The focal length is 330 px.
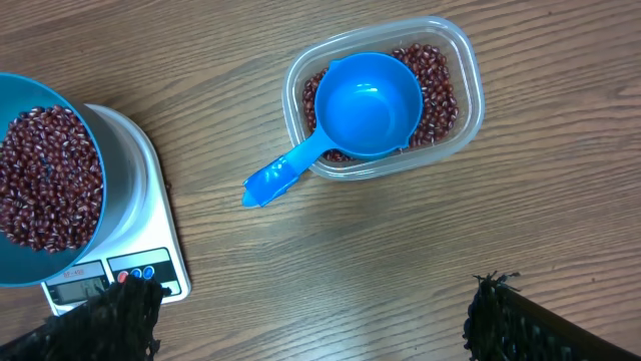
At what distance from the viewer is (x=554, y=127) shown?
13.01 inches

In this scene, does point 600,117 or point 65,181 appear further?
point 600,117

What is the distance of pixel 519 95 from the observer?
0.330 metres

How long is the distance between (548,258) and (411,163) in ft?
0.662

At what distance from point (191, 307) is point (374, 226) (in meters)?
0.221

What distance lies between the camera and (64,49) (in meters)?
0.345

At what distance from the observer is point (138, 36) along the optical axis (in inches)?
13.41

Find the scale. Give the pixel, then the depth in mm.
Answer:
[150, 201], 328 mm

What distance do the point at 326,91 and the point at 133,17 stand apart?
0.229 meters

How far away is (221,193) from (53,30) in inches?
9.82

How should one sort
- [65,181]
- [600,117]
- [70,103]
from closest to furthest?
[70,103], [65,181], [600,117]

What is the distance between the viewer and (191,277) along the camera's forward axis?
0.357 meters

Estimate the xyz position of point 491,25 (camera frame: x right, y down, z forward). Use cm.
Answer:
(17.6, -15.5, 32.6)

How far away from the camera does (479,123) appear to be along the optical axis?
26.2 cm

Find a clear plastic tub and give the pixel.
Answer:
(469, 100)

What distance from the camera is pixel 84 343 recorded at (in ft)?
0.218

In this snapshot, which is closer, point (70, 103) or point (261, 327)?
point (70, 103)

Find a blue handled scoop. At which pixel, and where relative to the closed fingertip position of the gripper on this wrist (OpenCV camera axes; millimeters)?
(366, 105), offset (46, -104, 214)

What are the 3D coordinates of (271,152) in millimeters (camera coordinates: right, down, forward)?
(-48, -27, 344)

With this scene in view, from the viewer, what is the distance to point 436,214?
34.1cm
